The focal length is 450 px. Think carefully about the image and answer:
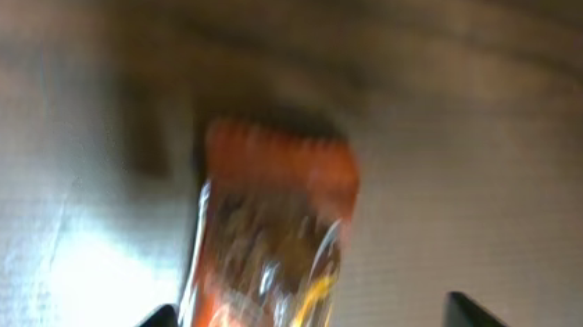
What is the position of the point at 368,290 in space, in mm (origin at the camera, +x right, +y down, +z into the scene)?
(27, 44, 154)

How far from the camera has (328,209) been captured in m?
0.137

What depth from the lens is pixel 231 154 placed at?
0.420 feet

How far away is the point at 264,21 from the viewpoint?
0.127 m

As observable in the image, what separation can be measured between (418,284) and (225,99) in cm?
9.4

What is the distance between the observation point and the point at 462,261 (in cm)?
16.2

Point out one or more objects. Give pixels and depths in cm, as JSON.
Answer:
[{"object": "candy bar", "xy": [267, 291], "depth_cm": 13.4}]

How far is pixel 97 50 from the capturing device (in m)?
0.118

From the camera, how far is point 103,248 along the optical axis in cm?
12.8

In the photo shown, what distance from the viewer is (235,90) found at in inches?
5.06

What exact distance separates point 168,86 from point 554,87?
13.1 centimetres

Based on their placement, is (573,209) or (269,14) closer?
(269,14)

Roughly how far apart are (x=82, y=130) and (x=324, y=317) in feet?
0.304

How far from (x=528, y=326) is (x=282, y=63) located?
5.66 inches

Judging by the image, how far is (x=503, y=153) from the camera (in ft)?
0.513

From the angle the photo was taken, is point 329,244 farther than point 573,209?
No

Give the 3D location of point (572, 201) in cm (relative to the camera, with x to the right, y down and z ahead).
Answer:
(10.8, 1.5, 16.9)
